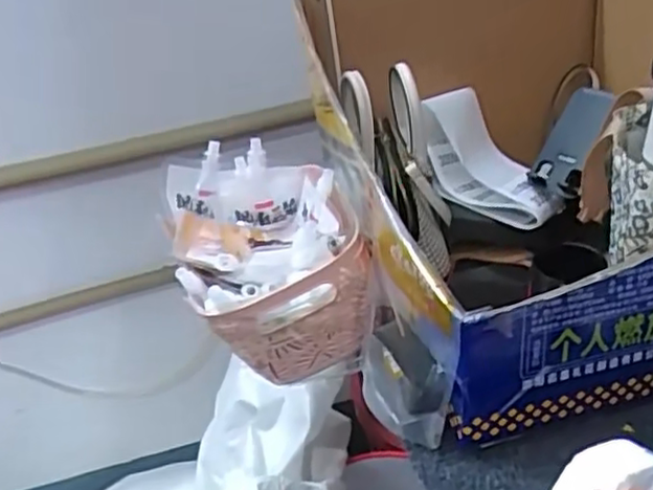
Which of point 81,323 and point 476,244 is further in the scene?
point 81,323

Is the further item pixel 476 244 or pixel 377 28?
pixel 377 28

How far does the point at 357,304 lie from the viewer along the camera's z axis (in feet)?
2.049

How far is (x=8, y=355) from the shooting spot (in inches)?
43.43

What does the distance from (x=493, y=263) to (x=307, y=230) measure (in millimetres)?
224

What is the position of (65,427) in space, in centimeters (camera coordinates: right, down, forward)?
(-41.6, 29.1, 117.7)

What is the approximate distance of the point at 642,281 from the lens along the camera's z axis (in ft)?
1.634

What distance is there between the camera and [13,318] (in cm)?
108.2

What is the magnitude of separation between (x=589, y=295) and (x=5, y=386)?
3.071 feet

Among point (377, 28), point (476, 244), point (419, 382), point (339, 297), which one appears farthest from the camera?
point (377, 28)

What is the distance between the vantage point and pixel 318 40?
2.731ft

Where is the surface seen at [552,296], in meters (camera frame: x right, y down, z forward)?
(0.154, 0.035, 0.488)

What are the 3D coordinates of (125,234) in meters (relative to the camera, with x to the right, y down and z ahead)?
(-0.283, -0.016, 1.036)

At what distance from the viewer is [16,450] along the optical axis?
3.852 ft

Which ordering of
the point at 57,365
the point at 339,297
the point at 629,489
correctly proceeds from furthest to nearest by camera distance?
1. the point at 57,365
2. the point at 339,297
3. the point at 629,489

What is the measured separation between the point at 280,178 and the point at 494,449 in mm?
375

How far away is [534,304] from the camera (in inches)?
19.25

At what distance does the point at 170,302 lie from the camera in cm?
109.6

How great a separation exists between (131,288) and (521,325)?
724mm

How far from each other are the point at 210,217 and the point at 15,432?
0.618 meters

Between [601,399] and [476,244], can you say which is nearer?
[601,399]

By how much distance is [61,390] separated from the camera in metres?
1.144

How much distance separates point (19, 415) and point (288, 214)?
635 mm
